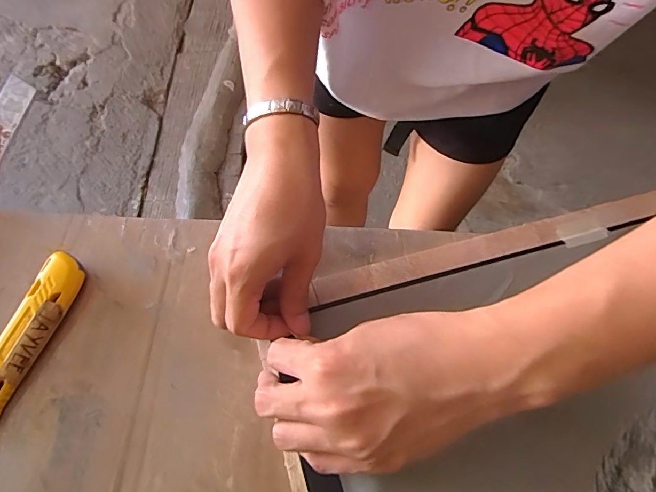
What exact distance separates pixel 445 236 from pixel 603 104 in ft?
5.187

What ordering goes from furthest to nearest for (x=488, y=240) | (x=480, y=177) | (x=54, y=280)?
1. (x=480, y=177)
2. (x=488, y=240)
3. (x=54, y=280)

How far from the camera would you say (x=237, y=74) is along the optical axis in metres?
1.508

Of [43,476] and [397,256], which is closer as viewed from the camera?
[43,476]

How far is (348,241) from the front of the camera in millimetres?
363

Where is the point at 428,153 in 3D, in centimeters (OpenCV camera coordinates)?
(13.1, -12.1, 58.0)

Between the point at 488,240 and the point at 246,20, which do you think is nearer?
the point at 246,20

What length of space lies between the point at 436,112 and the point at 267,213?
1.034 feet

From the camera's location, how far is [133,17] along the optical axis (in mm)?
1743

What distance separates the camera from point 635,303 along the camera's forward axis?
0.687 feet

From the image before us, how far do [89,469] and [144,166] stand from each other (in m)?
1.244

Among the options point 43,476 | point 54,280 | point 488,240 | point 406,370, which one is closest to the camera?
point 406,370

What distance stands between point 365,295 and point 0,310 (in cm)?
28.5

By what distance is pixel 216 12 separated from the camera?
5.705 ft

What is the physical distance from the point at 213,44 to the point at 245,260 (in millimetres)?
1645

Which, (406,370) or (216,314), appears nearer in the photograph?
(406,370)

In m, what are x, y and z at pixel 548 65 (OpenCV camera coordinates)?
(0.170, -0.140, 0.350)

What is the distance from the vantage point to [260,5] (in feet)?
0.954

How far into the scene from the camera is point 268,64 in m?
0.285

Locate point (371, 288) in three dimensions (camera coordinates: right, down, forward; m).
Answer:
(0.033, 0.033, 0.338)

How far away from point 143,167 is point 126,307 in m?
1.168

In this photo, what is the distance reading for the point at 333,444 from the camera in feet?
0.736

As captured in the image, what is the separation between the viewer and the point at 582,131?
5.156 feet
